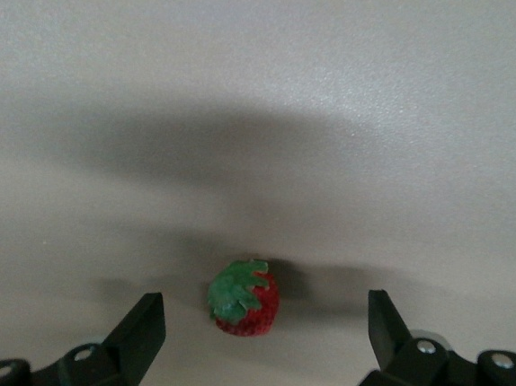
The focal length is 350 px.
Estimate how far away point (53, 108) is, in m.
0.15
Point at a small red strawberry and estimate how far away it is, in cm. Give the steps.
Position in the image: (243, 292)
Endpoints: (243, 261), (243, 336)
Size in the image = 336 - 261 = 75 px
Actual size ≈ 3.0 cm
Depth = focal length × actual size / size in the image = 350 × 3.0 / 75 = 14.0 cm
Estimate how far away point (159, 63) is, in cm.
14.9
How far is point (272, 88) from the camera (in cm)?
15.1
